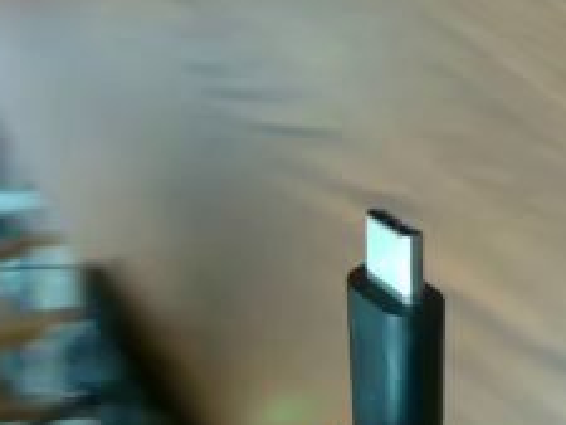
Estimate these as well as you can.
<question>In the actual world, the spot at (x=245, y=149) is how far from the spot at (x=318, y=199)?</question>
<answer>roughly 51 millimetres</answer>
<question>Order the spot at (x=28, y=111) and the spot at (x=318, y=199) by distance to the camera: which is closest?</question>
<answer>The spot at (x=318, y=199) sits closer.</answer>
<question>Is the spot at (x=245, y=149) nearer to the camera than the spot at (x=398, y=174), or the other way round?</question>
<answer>The nearer one is the spot at (x=398, y=174).</answer>
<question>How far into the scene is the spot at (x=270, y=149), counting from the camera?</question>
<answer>The camera is 311 millimetres from the spot at (x=270, y=149).</answer>
